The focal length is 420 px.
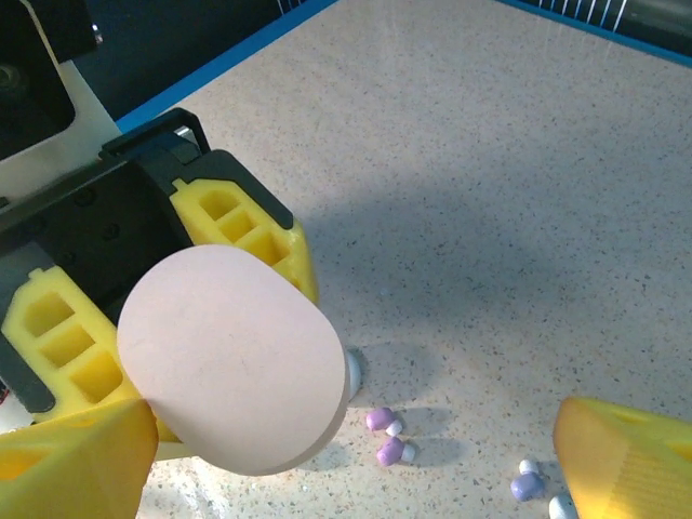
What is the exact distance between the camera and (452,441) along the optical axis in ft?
1.03

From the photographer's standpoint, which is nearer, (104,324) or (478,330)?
(104,324)

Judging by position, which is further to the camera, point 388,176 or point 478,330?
point 388,176

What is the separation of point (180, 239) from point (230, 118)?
46.8 centimetres

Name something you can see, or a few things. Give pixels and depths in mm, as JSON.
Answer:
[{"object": "pale pink pebble-shaped charging case", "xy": [233, 357], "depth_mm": 92}]

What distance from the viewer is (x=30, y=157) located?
132 mm

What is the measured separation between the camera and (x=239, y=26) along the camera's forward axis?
685 millimetres

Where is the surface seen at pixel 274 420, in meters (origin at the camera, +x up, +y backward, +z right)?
(-0.032, -0.086, -0.015)

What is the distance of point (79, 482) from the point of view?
6.9cm

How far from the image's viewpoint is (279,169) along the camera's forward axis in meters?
0.51

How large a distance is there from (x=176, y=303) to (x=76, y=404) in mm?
34

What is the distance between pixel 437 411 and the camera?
1.073 feet

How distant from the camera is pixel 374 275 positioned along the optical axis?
403mm

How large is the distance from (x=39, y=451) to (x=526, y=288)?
14.17 inches

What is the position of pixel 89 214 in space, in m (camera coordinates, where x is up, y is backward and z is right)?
(0.016, -0.137, -0.084)

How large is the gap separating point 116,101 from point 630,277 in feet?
2.31

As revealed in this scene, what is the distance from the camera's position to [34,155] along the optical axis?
132 mm

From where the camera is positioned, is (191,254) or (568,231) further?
(568,231)
